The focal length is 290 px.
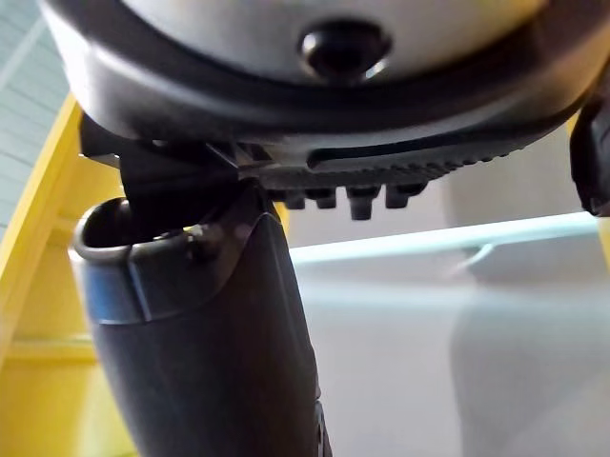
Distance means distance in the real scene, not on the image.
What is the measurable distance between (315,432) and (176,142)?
9.5 centimetres

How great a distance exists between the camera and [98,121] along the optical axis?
2.30 inches

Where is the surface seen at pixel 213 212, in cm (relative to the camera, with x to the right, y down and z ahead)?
(-2.3, -0.5, 6.7)

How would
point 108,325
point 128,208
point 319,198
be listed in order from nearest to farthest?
1. point 108,325
2. point 128,208
3. point 319,198

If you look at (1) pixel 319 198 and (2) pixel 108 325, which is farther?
(1) pixel 319 198

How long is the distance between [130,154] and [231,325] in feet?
0.144

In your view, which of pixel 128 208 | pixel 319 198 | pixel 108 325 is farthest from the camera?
pixel 319 198

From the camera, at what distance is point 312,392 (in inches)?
3.59

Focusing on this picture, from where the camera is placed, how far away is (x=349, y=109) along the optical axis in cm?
6.0

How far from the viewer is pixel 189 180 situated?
0.068 metres

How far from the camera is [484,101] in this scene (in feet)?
0.186

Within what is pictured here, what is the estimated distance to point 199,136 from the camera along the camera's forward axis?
0.200 ft

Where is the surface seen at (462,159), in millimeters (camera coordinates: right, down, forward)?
(41, -20, 79)

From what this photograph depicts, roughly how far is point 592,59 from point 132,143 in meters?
0.092

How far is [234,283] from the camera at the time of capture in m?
0.060

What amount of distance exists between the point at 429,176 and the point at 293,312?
61 mm

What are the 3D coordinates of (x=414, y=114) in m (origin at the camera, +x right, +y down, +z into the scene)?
(0.021, -0.025, 0.059)

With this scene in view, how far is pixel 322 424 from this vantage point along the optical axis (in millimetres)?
104

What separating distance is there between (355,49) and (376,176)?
0.147ft

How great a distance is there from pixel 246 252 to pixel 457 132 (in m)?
0.056

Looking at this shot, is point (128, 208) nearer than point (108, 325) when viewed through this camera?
No

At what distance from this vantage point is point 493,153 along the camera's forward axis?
0.251 feet
